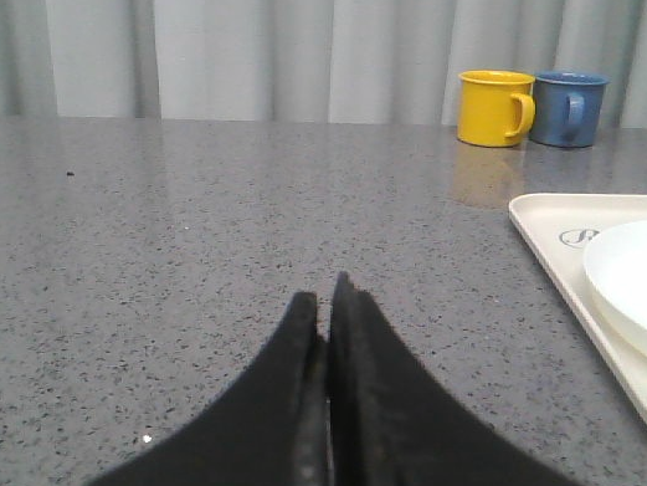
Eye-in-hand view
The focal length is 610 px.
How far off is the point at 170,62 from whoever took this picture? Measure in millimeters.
about 689 mm

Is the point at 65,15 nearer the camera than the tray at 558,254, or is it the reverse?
the tray at 558,254

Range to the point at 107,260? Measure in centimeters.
about 37.5 cm

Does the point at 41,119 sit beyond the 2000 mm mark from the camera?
nope

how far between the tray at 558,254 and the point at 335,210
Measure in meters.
about 0.159 m

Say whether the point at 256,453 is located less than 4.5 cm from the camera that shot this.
nope

